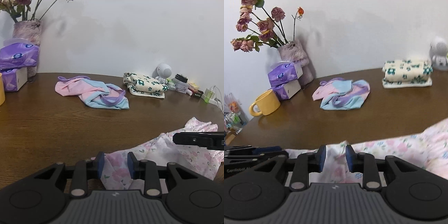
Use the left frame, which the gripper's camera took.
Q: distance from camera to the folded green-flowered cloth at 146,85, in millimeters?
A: 456 millimeters
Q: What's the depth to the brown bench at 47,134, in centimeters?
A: 21.2 centimeters
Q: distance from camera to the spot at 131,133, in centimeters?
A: 26.3 centimeters
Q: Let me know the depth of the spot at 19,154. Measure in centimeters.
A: 15.8 centimeters
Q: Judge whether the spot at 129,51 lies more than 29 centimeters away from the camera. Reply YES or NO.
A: YES
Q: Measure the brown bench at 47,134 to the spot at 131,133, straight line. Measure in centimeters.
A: 16.8 centimeters
